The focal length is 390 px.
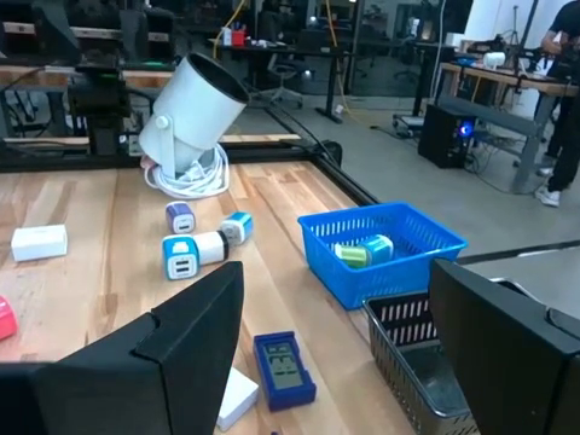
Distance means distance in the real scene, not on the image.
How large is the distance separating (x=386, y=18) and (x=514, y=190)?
238.7 cm

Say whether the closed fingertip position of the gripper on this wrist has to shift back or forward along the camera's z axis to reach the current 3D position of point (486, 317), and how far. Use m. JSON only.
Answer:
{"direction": "back", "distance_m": 0.033}

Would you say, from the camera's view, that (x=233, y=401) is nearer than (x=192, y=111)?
Yes

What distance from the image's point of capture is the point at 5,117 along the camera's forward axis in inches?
62.23

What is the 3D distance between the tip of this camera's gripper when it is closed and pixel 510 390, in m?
0.048

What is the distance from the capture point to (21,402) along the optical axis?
36 millimetres

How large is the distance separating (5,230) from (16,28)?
22.8cm

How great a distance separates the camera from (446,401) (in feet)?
0.980

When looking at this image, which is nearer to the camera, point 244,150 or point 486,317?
point 486,317

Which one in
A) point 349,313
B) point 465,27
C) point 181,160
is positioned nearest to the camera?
point 349,313

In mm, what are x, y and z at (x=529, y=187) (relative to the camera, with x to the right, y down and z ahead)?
(2050, -253, 3251)

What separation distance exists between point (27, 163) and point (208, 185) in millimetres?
298

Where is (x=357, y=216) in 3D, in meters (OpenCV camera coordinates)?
(0.080, -0.001, 0.468)

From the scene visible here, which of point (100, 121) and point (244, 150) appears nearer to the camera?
point (100, 121)

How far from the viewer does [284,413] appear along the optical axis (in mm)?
283

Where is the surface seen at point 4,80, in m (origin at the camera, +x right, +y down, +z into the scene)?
(-1.062, -0.511, 1.500)

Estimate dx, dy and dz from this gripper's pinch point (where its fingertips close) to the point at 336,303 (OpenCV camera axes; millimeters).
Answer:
(32, 69, 291)

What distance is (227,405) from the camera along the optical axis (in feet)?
0.897

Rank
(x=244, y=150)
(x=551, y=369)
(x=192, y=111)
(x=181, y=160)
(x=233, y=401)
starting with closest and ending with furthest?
(x=551, y=369) < (x=233, y=401) < (x=192, y=111) < (x=181, y=160) < (x=244, y=150)

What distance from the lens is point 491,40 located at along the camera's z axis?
132.35 inches

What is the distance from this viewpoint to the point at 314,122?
15.525 feet

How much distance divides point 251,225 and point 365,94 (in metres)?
4.865

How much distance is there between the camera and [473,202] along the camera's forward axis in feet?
9.556

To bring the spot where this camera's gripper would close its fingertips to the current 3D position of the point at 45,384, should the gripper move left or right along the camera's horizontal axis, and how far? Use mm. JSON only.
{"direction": "left", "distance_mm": 39}

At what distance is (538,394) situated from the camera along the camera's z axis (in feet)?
0.203

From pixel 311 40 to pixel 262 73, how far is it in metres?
0.901

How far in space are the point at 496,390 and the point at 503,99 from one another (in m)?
4.066
